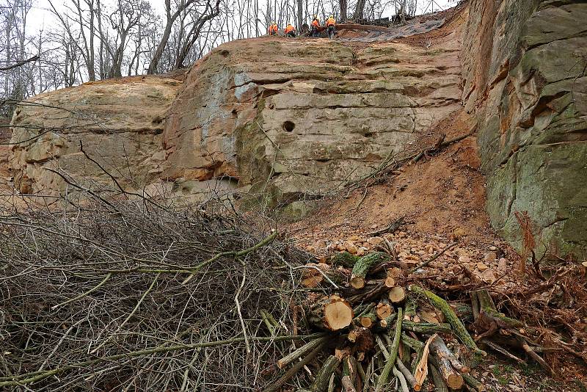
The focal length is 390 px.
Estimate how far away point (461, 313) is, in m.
3.145
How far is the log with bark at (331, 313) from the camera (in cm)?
277.3
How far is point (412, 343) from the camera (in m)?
2.717
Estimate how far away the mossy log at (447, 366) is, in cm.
251.2
